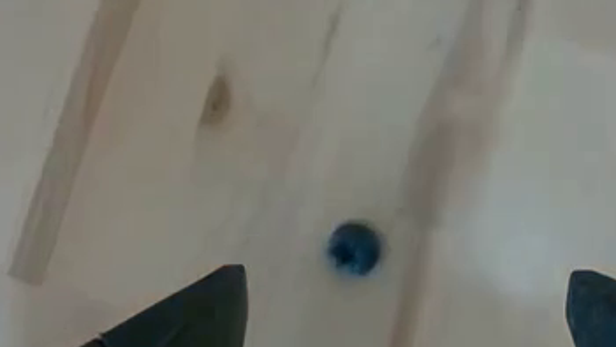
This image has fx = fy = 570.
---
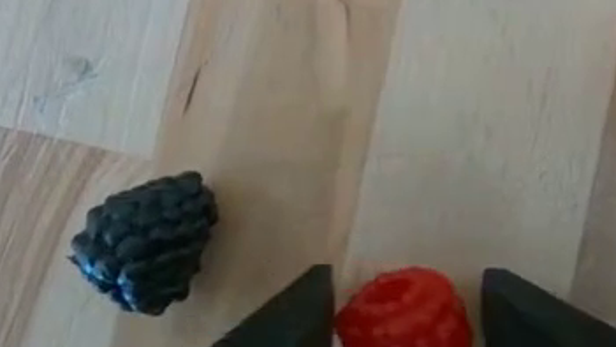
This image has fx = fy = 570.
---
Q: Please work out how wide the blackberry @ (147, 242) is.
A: 2.5 centimetres
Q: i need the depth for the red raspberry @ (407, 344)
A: 9.6 centimetres
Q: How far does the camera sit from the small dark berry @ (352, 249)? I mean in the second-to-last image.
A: 16.0 centimetres
